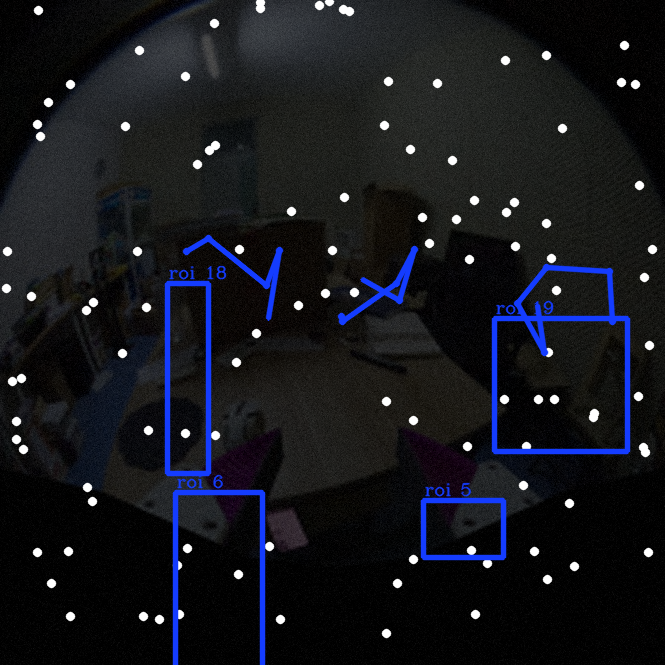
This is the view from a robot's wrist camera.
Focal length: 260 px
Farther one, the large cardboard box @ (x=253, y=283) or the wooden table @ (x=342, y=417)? the large cardboard box
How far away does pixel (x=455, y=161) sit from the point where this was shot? 1580 millimeters
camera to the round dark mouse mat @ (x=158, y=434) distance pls 394 millimeters
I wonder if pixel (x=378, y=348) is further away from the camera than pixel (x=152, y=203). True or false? false
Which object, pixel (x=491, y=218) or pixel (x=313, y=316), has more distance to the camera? pixel (x=491, y=218)
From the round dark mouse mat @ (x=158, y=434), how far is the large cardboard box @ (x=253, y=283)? 461 millimeters
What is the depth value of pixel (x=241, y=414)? 416 millimeters
